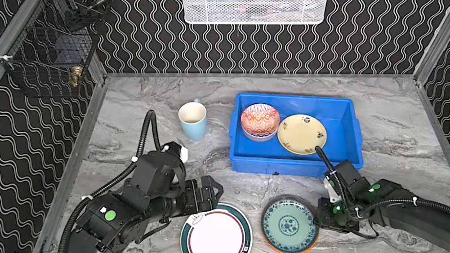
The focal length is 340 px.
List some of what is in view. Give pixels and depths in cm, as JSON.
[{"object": "lavender ceramic bowl", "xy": [254, 137], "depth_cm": 97.8}, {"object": "orange patterned ceramic bowl", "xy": [258, 119], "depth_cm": 104.6}, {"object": "black wire basket", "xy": [51, 58], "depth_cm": 95.6}]
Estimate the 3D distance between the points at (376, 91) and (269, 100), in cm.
41.8
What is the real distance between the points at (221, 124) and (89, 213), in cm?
61.9
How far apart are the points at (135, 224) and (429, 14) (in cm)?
105.7
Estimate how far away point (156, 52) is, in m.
1.203
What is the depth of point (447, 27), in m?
1.068
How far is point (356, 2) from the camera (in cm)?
104.4
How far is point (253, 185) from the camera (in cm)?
95.8
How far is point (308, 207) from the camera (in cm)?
89.4
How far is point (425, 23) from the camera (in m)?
1.092
